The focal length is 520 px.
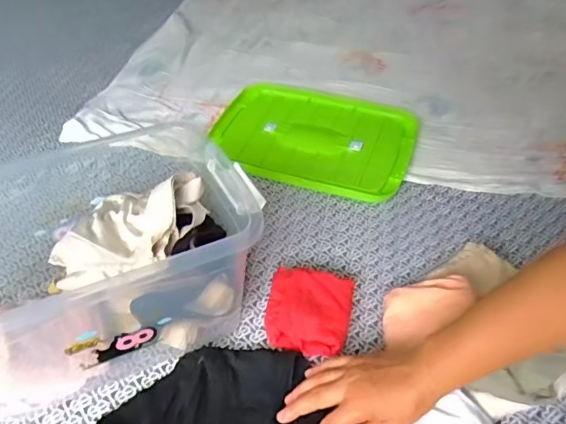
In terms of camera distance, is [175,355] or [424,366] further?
[175,355]

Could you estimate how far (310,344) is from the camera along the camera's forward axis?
23.28 inches

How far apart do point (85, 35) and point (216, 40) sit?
0.40 meters

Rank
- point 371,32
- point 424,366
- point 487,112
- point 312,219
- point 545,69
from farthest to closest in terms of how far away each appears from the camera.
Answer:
point 371,32 → point 545,69 → point 487,112 → point 312,219 → point 424,366

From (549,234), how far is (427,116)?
31.2 centimetres

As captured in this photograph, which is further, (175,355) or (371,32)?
(371,32)

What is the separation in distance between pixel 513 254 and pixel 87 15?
1201 mm

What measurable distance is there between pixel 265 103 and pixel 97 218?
46.8cm

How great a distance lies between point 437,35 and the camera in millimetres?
1303

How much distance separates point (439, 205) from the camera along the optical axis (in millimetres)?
794

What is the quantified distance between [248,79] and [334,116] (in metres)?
0.22

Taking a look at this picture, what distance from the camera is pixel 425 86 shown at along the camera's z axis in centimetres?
108.2

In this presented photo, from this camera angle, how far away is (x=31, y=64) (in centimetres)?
119.7

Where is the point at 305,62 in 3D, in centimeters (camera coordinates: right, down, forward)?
(4.8, -31.5, 108.3)

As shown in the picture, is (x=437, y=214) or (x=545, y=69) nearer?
(x=437, y=214)

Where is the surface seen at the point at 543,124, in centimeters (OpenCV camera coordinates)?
(46.5, -15.6, 92.1)

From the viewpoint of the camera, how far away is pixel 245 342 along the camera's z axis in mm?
613

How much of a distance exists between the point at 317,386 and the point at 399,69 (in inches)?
29.76

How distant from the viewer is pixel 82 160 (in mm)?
644

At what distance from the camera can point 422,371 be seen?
1.549 feet

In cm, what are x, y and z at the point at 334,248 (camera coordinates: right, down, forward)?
(7.1, 5.1, 72.2)

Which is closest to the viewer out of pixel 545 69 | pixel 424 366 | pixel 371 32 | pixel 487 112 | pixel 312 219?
pixel 424 366

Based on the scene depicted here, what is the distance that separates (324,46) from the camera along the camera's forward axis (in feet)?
3.59
